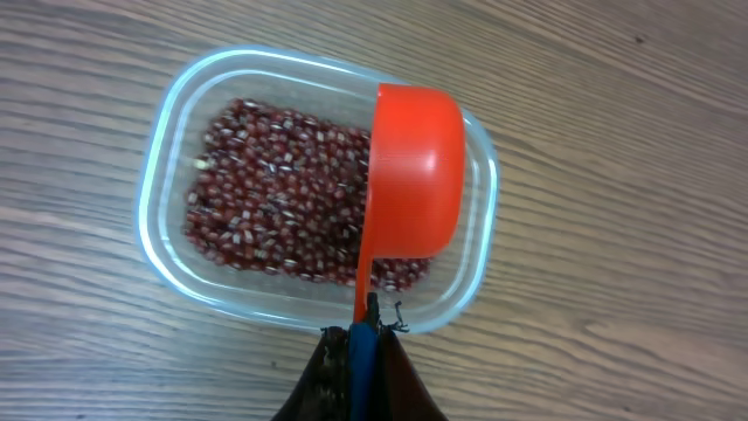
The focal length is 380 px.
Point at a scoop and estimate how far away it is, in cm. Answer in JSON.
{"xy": [416, 152], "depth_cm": 11.2}
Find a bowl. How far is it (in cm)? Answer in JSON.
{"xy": [325, 87], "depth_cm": 17.4}
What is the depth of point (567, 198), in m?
0.29
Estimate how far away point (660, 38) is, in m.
0.32
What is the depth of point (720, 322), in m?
0.32
